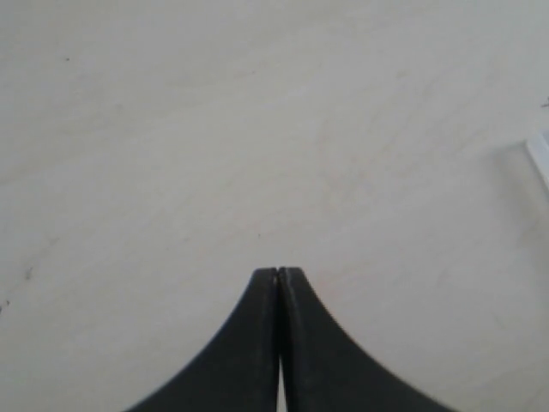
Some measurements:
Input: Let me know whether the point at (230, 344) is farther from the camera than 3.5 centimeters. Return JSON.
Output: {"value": true}
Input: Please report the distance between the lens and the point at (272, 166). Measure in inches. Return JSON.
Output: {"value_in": 9.3}
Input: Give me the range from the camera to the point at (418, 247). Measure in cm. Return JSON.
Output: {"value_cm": 22.0}
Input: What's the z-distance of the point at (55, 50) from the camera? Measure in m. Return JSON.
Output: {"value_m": 0.264}
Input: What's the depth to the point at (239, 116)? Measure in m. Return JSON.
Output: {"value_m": 0.244}
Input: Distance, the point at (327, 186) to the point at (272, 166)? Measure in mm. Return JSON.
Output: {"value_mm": 33}
